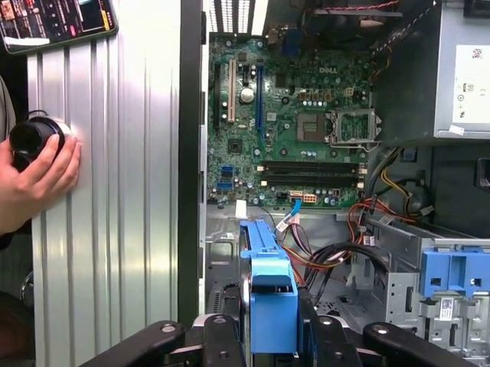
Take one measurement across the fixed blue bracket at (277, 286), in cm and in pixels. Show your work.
True size ≈ 2.0 cm
Edges: (251, 289), (295, 284)
Size in the image = √((295 − 251)² + (289 − 284)²) = 44 px
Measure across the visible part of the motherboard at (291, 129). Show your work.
True size ≈ 21.4 cm
Edges: (290, 201), (294, 55)
Size in the image = √((294 − 290)² + (201 − 55)²) = 146 px
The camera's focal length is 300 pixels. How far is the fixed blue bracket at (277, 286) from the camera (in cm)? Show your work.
Depth = focal length × true size / size in the image = 300 × 2.0 / 44 = 13.6 cm
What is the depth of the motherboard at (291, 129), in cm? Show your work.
Depth = focal length × true size / size in the image = 300 × 21.4 / 146 = 44.0 cm
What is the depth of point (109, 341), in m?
0.476
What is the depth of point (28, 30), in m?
0.438
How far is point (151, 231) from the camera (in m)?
0.467
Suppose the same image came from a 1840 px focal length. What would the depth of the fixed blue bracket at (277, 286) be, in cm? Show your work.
Depth = focal length × true size / size in the image = 1840 × 2.0 / 44 = 83.6 cm
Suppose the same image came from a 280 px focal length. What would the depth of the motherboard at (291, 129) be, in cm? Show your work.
Depth = focal length × true size / size in the image = 280 × 21.4 / 146 = 41.0 cm
